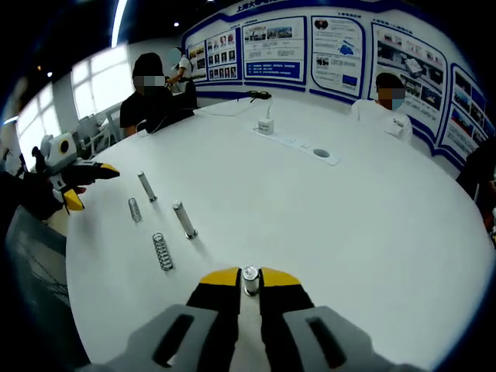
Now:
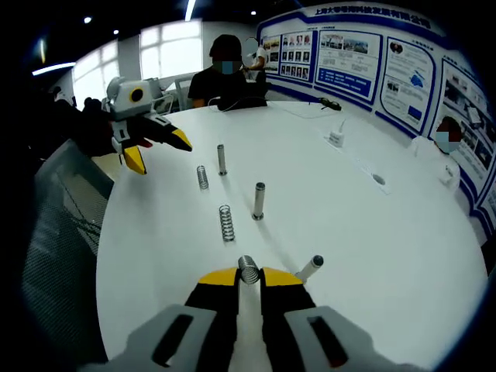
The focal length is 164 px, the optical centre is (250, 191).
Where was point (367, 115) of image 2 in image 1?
[301, 95]
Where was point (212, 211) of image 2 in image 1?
[148, 241]
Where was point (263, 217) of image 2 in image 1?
[196, 234]
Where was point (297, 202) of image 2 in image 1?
[230, 207]
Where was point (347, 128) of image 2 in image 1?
[276, 112]
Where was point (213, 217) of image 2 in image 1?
[150, 247]
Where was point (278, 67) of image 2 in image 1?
[206, 73]
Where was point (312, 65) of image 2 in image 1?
[239, 62]
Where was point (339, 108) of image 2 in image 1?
[269, 96]
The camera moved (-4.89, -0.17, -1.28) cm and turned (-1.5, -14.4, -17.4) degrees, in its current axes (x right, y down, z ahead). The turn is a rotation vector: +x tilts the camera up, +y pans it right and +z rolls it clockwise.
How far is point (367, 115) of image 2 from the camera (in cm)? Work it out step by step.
Same point in image 1: (301, 95)
Lens distortion: too large to triangulate
Depth ≈ 157.3 cm
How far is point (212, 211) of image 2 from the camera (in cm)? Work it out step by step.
Same point in image 1: (148, 241)
Lens distortion: too large to triangulate
Depth ≈ 23.5 cm
